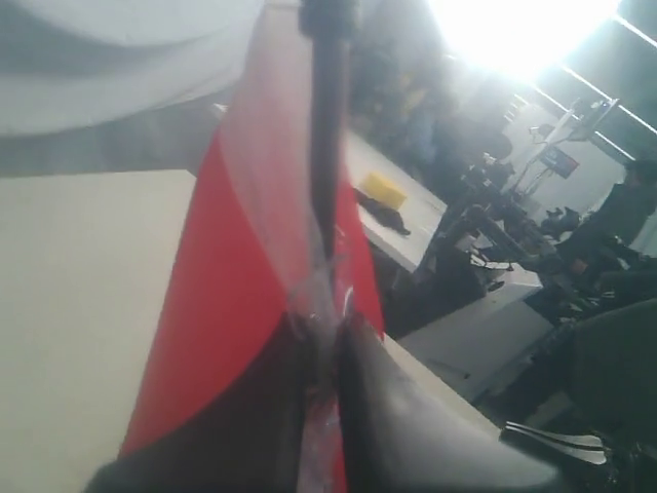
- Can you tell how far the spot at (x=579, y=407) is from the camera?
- 1.214 m
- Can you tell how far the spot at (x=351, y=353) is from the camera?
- 0.093 m
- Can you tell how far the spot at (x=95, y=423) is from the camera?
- 0.397 m
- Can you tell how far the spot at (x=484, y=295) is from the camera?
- 1.815 m
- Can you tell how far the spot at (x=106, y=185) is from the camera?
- 0.746 m
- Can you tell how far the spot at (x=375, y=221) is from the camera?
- 1.402 m
